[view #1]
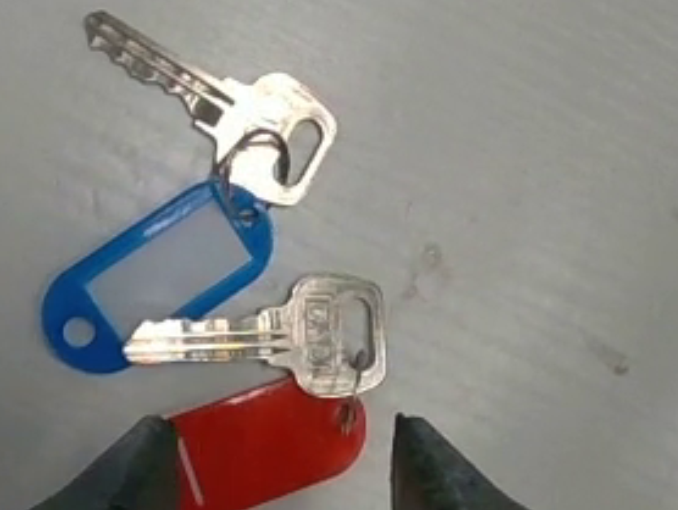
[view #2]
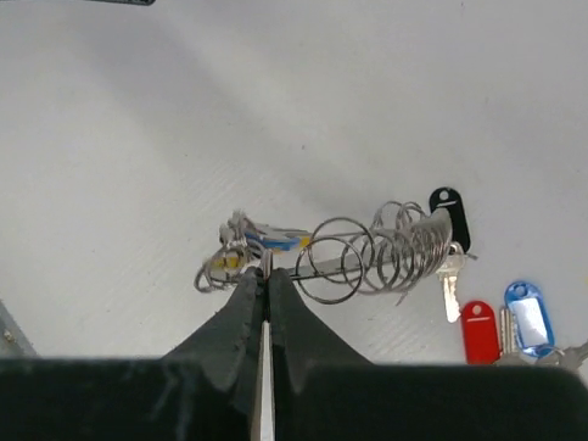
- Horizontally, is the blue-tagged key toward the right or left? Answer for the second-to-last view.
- left
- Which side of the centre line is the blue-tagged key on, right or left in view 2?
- right
